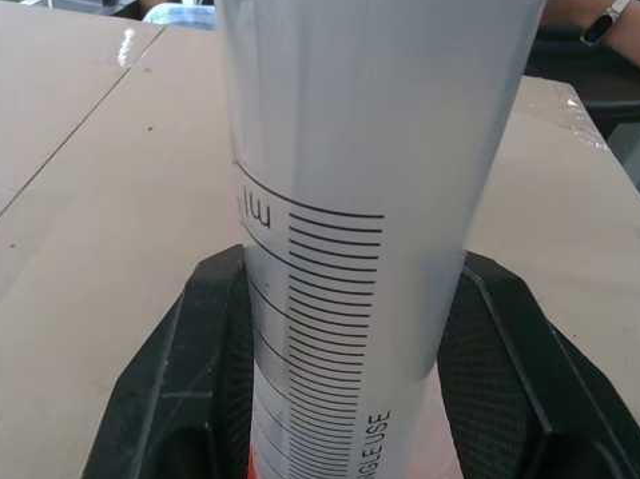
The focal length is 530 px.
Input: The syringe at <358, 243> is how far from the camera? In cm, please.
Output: 6.5 centimetres
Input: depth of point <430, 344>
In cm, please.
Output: 8.4 centimetres
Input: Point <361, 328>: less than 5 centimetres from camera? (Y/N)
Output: N
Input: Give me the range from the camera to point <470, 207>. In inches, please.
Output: 2.7 inches
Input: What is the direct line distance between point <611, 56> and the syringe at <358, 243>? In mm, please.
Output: 671 millimetres
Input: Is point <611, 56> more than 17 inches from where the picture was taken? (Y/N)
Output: Y
